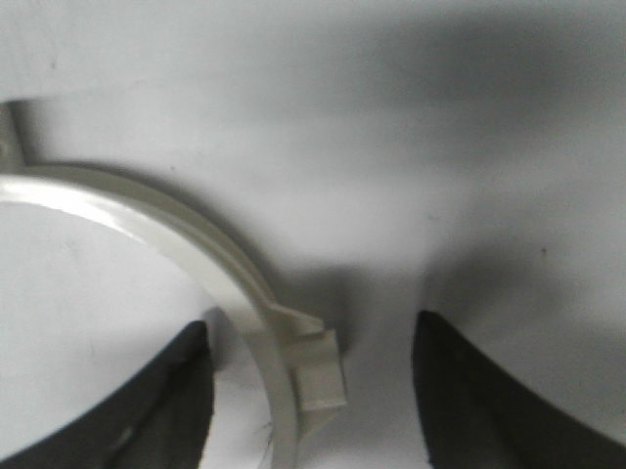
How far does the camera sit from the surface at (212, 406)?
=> The surface at (212, 406) sits about 4.2 in away.
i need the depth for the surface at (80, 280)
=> The depth is 5.1 in.
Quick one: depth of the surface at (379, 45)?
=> The depth is 4.7 in.
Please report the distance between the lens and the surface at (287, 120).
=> The surface at (287, 120) sits about 4.8 in away.
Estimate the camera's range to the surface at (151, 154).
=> Looks like 4.9 in.
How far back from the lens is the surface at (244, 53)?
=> Roughly 4.7 in.
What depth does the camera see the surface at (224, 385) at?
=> Looks like 5.4 in.
